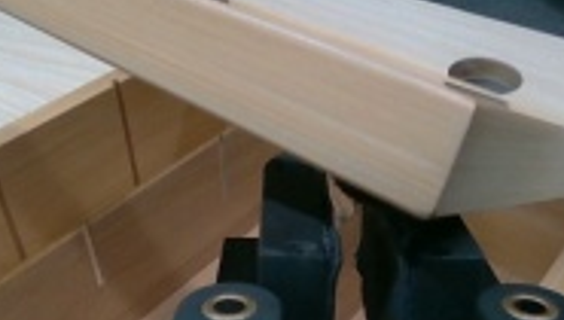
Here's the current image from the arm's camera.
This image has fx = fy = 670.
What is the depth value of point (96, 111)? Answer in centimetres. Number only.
31.1
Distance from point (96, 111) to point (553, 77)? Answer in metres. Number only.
0.306
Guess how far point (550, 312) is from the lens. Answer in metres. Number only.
0.070
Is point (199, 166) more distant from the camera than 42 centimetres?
Nope.
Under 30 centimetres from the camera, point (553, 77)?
Nope.
